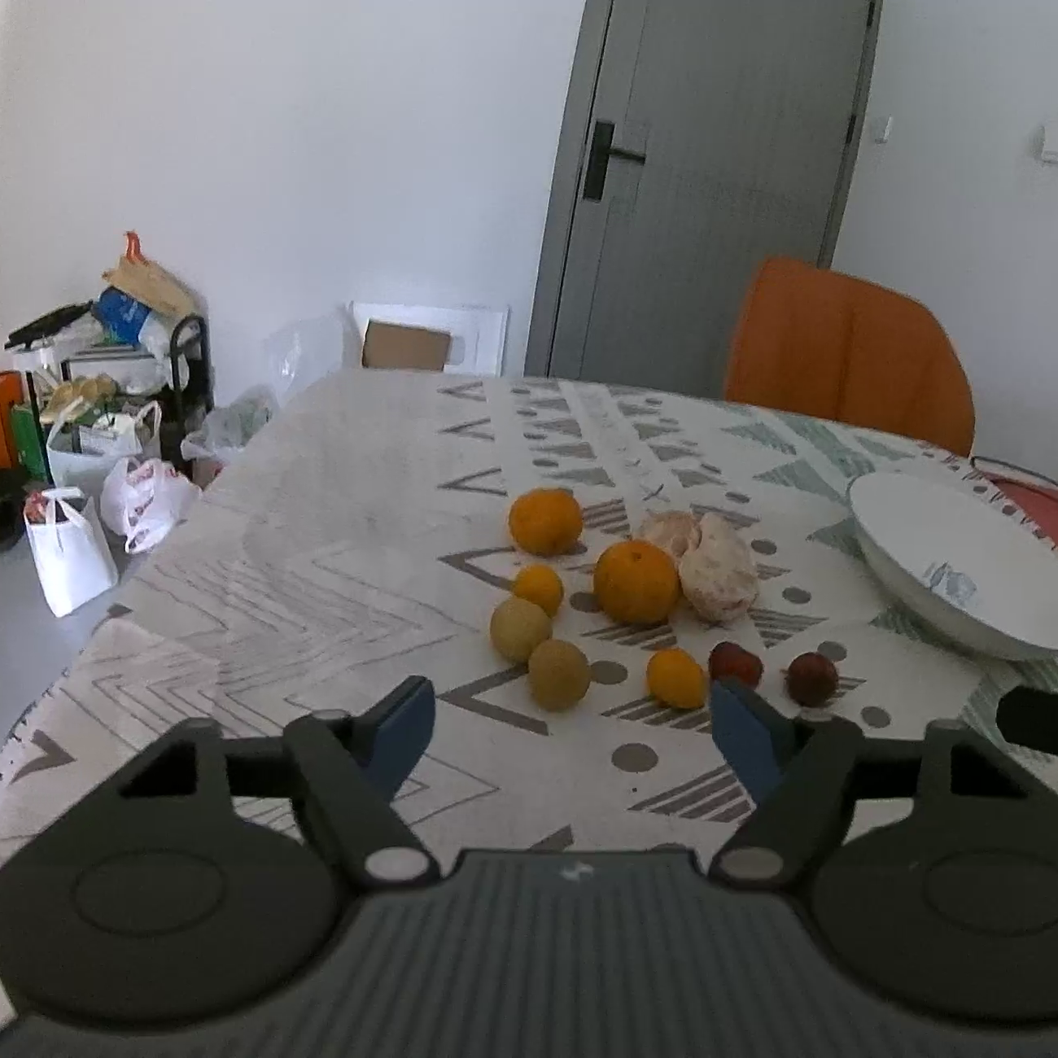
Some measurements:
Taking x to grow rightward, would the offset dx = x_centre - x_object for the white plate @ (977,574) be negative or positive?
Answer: negative
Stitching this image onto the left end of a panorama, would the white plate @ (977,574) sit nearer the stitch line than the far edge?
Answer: yes
